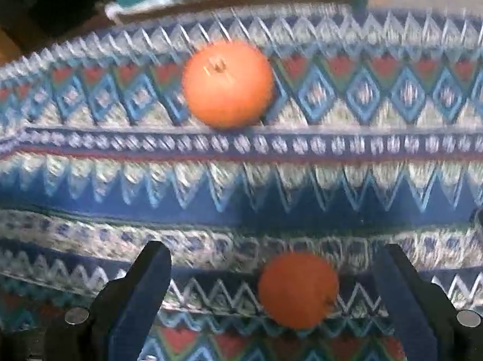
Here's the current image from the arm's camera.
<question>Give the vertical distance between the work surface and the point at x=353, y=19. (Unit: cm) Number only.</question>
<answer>3.2</answer>
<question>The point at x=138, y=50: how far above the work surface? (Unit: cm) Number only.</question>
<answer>2.1</answer>
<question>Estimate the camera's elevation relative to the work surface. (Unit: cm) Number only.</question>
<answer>22.5</answer>
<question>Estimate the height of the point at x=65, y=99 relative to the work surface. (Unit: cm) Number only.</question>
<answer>2.0</answer>
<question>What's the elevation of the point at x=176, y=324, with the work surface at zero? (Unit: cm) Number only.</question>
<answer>0.0</answer>
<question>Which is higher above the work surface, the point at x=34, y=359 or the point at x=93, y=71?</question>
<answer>point at x=34, y=359</answer>
